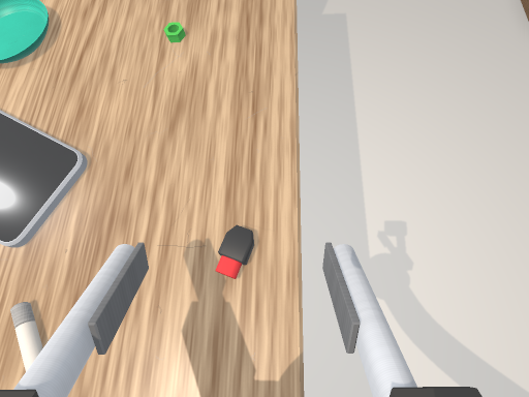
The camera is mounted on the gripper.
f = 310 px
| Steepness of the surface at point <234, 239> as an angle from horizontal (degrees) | 2 degrees |
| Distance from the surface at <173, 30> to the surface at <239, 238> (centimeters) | 17.3 centimetres |
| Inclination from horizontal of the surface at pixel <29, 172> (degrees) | 0 degrees |
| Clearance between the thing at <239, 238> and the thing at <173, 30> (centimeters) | 15.3 centimetres |
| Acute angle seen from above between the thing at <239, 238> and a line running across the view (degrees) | 69 degrees |
